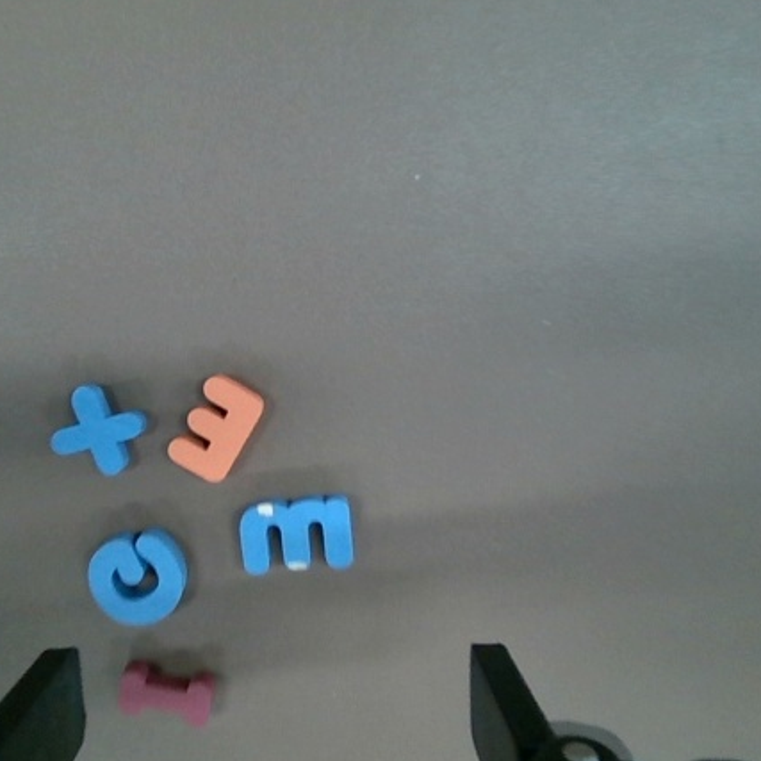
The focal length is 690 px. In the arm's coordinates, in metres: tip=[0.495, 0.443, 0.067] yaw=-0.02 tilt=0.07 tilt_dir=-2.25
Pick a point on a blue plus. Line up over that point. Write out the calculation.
Blue plus: pixel (100, 430)
Going straight down, the gripper lands at: (294, 558)
Offset right in the image ≈ -0.061 m
Offset up in the image ≈ 0.045 m
Image right, in the arm's axes = (cos(yaw), sin(yaw)) = (cos(-0.02), sin(-0.02)) = (1.000, -0.020)
Image up, in the arm's axes = (-sin(yaw), cos(yaw)) = (0.020, 1.000)
Move = offset right × image right + offset up × image up = -0.061 × (1.000, -0.020) + 0.045 × (0.020, 1.000) = (-0.060, 0.046) m
New position = tip + move = (0.495, 0.443) + (-0.060, 0.046) = (0.435, 0.489) m
Distance to move = √((-0.060)² + 0.046²) = 0.076 m
Already lined up (within 0.02 m)? 0.076 ≥ 0.02, so no
